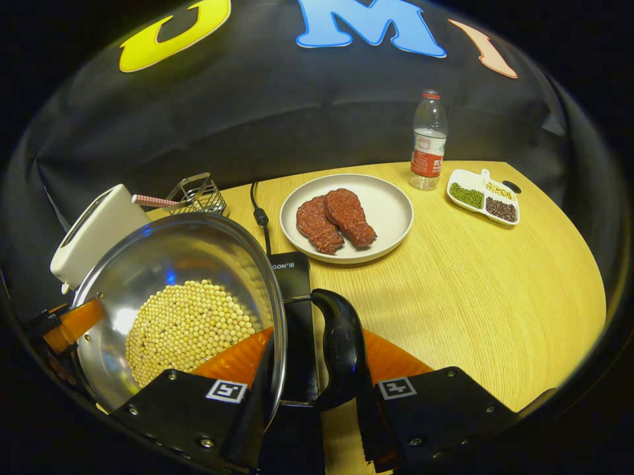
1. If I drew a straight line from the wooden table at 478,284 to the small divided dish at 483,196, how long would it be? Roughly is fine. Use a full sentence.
The distance separating the wooden table at 478,284 and the small divided dish at 483,196 is roughly 0.22 m.
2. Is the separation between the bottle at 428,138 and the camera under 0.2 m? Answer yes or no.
No.
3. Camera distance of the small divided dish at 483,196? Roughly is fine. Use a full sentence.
The small divided dish at 483,196 has a depth from the camera of 0.31 m.
